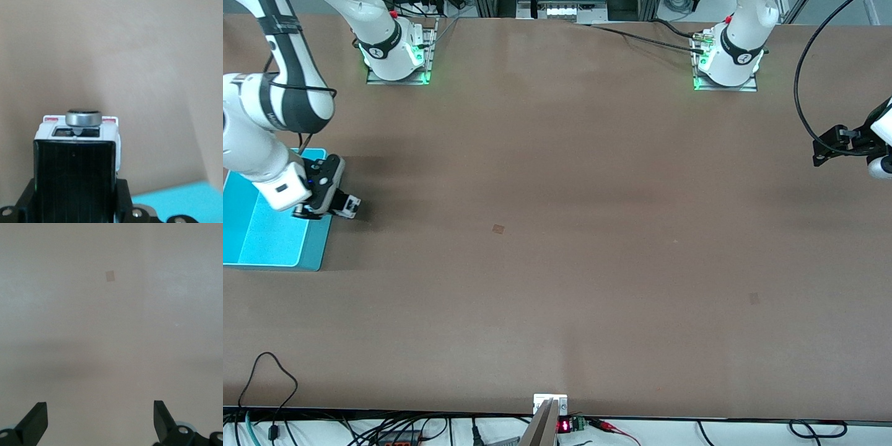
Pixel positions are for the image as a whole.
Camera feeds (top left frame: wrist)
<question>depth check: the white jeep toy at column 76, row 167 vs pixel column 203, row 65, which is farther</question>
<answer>Pixel column 203, row 65.</answer>
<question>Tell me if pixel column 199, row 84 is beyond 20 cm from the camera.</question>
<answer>Yes.</answer>
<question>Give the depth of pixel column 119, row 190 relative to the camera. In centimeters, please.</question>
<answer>14.0 cm.</answer>
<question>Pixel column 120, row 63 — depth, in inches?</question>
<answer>11.7 in.</answer>
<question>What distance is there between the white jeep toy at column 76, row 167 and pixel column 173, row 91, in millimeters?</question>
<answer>208 mm.</answer>
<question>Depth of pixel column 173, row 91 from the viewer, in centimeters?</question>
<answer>30.4 cm.</answer>
